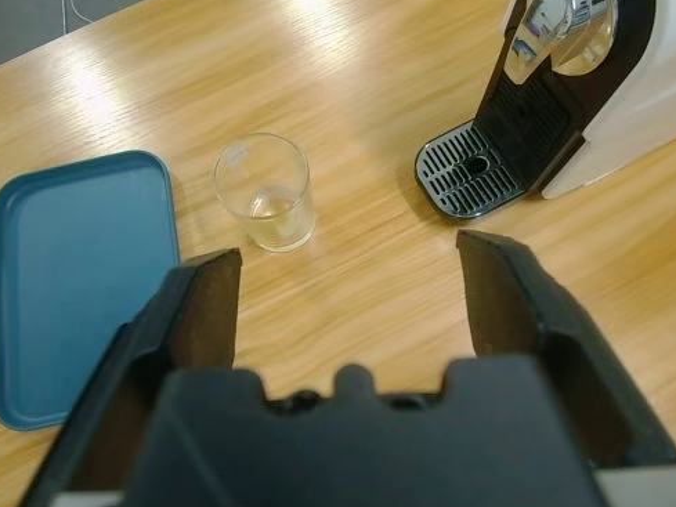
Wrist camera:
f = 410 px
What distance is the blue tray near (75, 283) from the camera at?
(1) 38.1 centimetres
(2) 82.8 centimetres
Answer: 1
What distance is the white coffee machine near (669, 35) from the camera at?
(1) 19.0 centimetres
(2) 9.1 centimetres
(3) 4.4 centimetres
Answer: 1
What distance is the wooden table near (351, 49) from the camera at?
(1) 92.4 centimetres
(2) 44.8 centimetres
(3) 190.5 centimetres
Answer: 2
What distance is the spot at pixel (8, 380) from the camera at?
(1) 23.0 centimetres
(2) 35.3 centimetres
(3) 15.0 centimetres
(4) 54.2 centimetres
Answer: 2
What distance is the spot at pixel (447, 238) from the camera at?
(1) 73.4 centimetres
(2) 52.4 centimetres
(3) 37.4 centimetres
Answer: 3
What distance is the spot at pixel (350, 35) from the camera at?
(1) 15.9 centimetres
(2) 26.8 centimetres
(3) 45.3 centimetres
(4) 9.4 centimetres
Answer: 3
